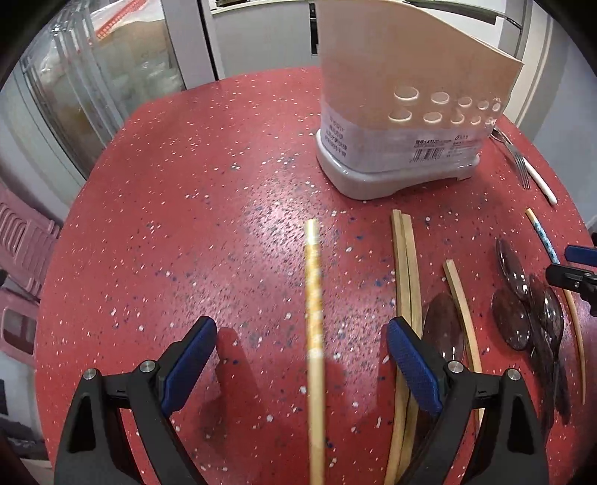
- beige utensil holder pixel: 407,108
- patterned yellow chopstick pixel: 313,328
